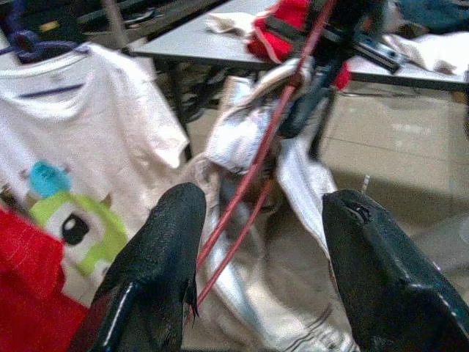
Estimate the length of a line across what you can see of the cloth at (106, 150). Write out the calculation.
Real size ≈ 37.5 cm
Edges: (20, 202), (171, 112)
Apparent size = √((171 - 20)² + (202 - 112)²) = 176 px
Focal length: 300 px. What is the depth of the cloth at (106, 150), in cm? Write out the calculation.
Distance = focal length · real size / apparent size = 300 · 37.5 / 176 = 63.9 cm
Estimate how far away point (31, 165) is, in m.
0.619
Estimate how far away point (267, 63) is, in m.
0.657
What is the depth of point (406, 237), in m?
0.069
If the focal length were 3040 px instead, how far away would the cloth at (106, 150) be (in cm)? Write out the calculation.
Distance = focal length · real size / apparent size = 3040 · 37.5 / 176 = 647.7 cm
